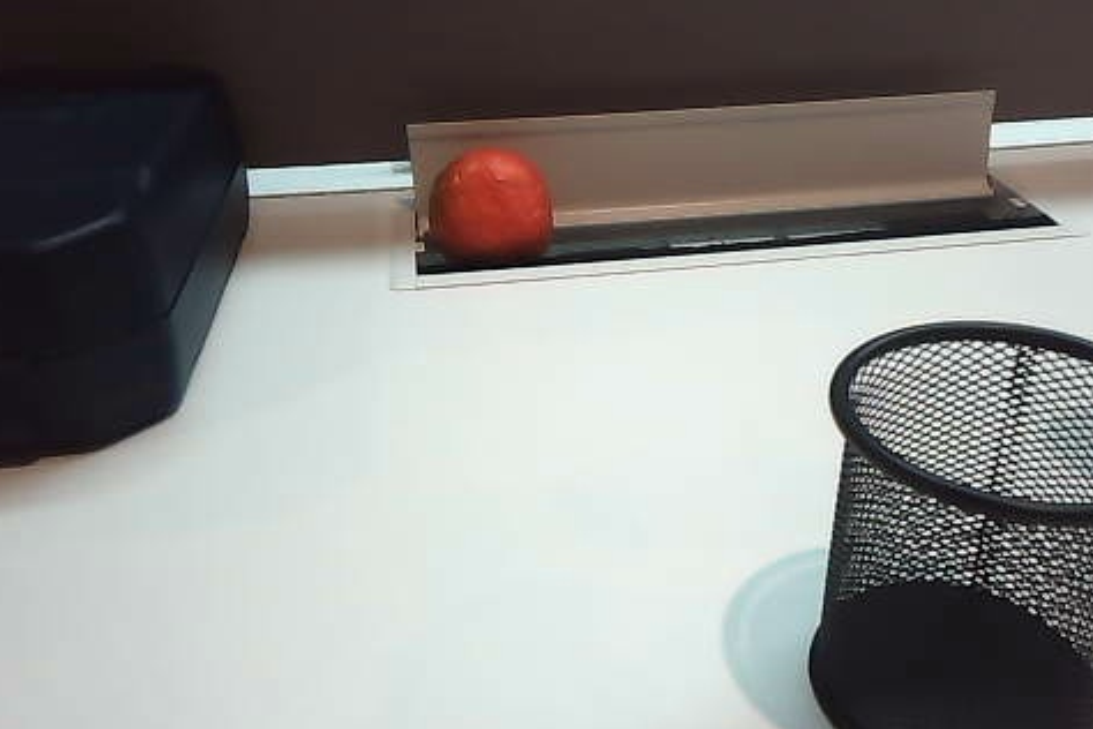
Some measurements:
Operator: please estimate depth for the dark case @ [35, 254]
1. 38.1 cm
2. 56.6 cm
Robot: 1
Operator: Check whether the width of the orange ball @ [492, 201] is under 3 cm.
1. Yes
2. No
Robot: 2
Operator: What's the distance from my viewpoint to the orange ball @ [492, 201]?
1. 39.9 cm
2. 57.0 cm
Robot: 2
